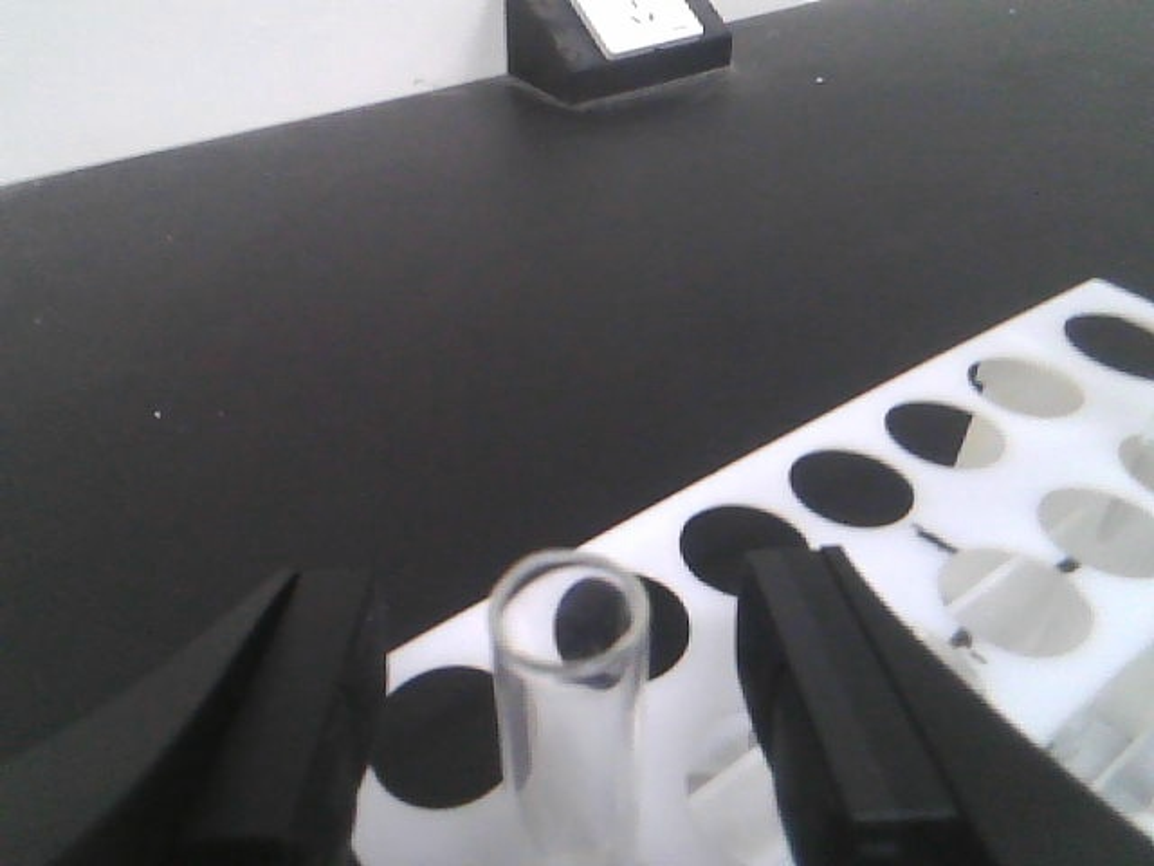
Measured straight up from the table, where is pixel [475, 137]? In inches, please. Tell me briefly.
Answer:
Pixel [475, 137] is 0.0 inches above the table.
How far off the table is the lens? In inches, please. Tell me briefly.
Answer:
The camera is 8.5 inches above the table.
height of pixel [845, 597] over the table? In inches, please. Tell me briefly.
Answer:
Measured up from the table, pixel [845, 597] is at 5.3 inches.
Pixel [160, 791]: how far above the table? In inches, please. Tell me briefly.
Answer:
Relative to the table, the height of pixel [160, 791] is 5.9 inches.
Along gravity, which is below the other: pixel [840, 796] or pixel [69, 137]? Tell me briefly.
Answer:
Of pixel [840, 796] and pixel [69, 137], pixel [69, 137] is lower.
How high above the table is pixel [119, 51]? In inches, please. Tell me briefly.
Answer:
Relative to the table, the height of pixel [119, 51] is 2.4 inches.
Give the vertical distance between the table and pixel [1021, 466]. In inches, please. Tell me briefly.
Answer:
Measured up from the table, pixel [1021, 466] is at 3.7 inches.
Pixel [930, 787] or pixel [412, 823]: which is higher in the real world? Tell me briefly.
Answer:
Of pixel [930, 787] and pixel [412, 823], pixel [930, 787] is higher.
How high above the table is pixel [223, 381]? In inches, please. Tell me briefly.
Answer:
Relative to the table, the height of pixel [223, 381] is 0.0 inches.
